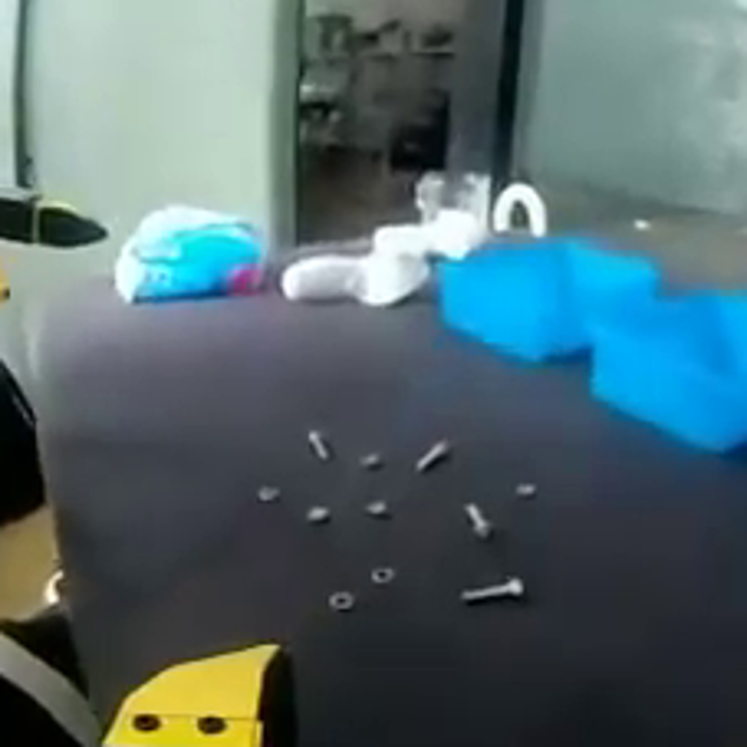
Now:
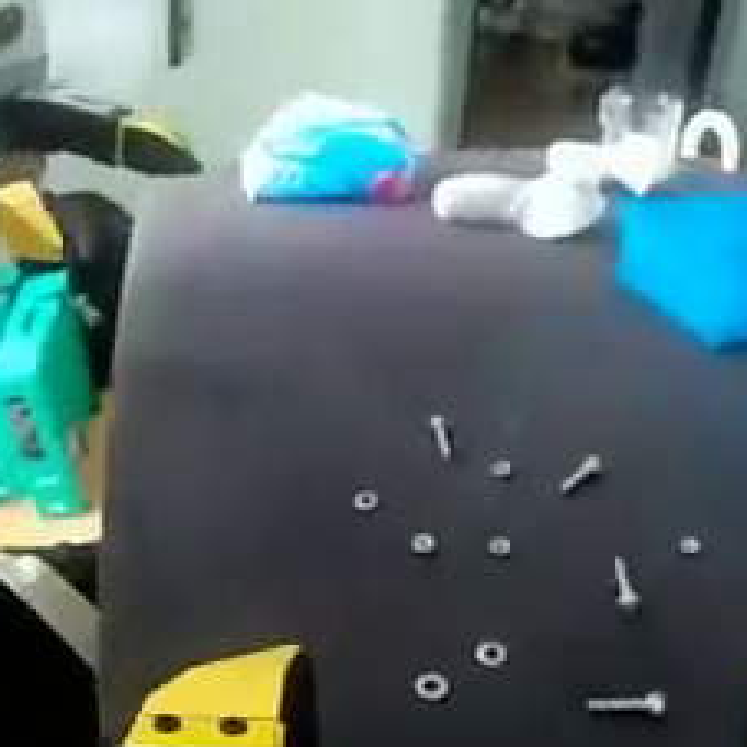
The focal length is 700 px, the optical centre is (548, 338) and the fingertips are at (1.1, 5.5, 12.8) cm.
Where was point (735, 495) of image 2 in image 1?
[563, 456]
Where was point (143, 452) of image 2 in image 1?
[83, 497]
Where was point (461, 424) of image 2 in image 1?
[334, 436]
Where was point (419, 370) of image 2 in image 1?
[294, 407]
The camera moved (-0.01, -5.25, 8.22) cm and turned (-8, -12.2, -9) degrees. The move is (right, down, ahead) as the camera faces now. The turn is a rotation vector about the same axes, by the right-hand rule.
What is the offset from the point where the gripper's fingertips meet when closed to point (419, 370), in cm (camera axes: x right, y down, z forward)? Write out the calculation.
In image 1: (294, 407)
Lens distortion: small
Corrected for the turn = (294, 407) rotated by (8, 12.2, 9) degrees = (453, 281)
Shift in y = 281 - 370 = -89 px
Pixels from centre = 281 - 338 = -57 px
Depth = (focal length * move down - pixels from centre * move ahead) / shift = (700 * (-5.25) - (-57) * 8.22) / (-89) = (-3675 - (-468.54)) / (-89) = -3206.46 / (-89) = 36.0 cm
Right of the camera = (x - centre x) * depth / focal length = (419 - 548) * 36.0 / 700 = -6.6 cm
Down from the camera = (y - centre y) * depth / focal length = (370 - 338) * 36.0 / 700 = 1.6 cm
Offset = (right, down, depth) - fingertips = (-6.6, 1.6, 36.0) - (1.1, 5.5, 12.8) = (-7.7, -3.9, 23.2) cm
Between the fingers? no
